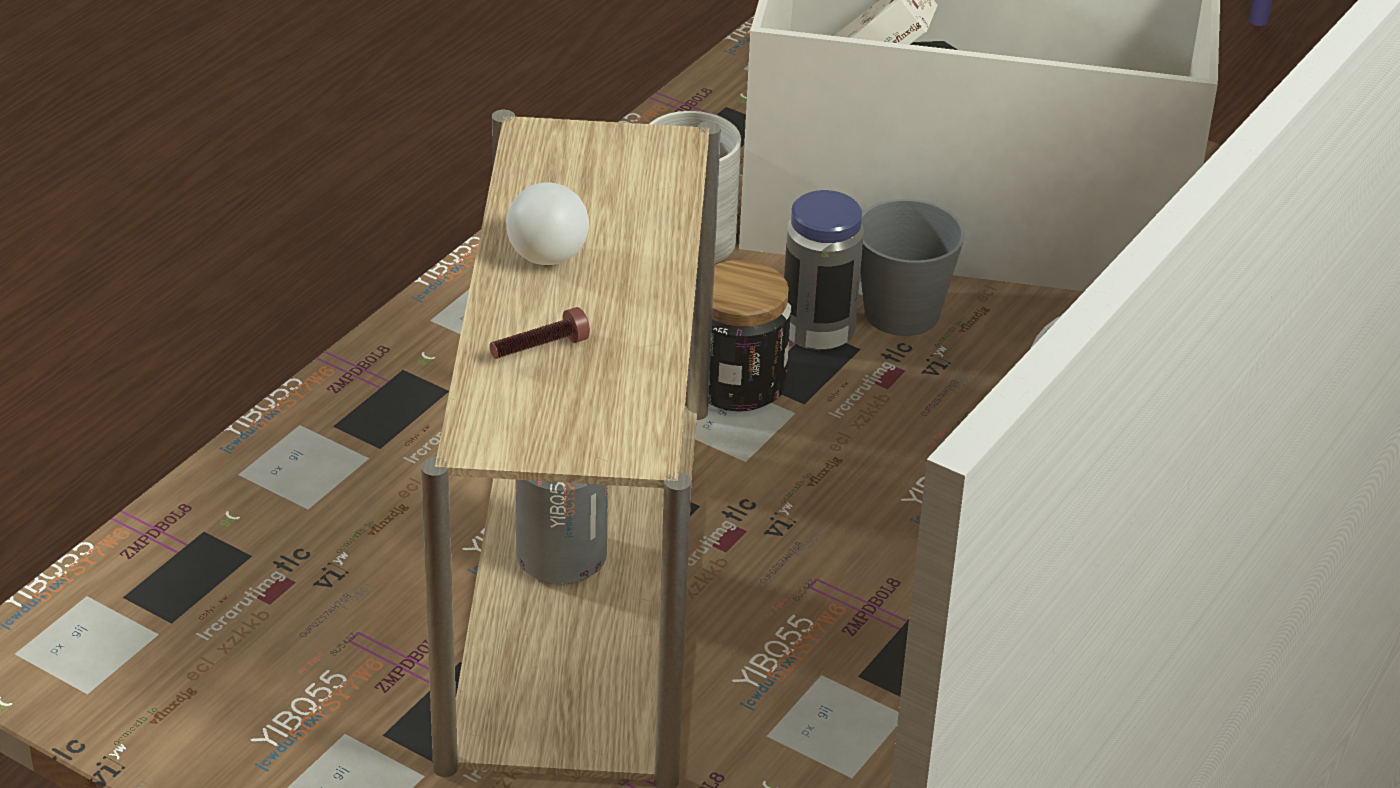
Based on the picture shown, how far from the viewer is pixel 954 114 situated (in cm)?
227.1

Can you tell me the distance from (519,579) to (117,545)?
0.306 m

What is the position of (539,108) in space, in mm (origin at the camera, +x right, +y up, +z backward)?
(-223, 396, -3821)

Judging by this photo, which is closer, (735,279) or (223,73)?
(735,279)

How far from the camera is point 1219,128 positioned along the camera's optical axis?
3.839 m

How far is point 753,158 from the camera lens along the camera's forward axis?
2330 millimetres

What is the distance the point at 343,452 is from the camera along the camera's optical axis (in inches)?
85.10

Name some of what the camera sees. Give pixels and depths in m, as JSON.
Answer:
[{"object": "ball", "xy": [547, 223], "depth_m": 1.863}, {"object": "cup", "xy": [908, 264], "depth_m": 2.240}]

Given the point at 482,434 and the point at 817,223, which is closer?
the point at 482,434

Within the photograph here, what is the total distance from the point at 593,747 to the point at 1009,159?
2.188 feet

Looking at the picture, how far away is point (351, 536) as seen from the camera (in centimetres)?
208.6

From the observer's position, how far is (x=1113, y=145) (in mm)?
2265

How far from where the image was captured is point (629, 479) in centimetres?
173.0

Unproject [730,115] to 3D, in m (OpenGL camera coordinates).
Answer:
(0.028, 0.258, -2.555)

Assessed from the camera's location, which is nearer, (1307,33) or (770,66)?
(770,66)

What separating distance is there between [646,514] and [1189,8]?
738 mm

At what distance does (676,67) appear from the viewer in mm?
3915

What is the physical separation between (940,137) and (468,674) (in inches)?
25.12
